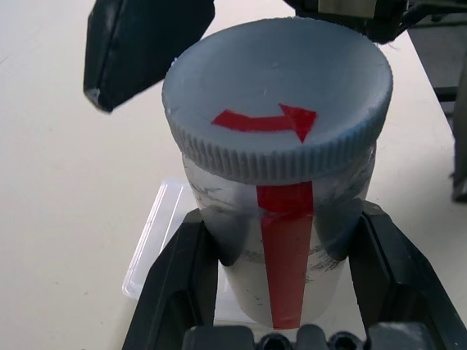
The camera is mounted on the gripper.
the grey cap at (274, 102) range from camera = 6.6 cm
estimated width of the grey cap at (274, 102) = 4.7 cm
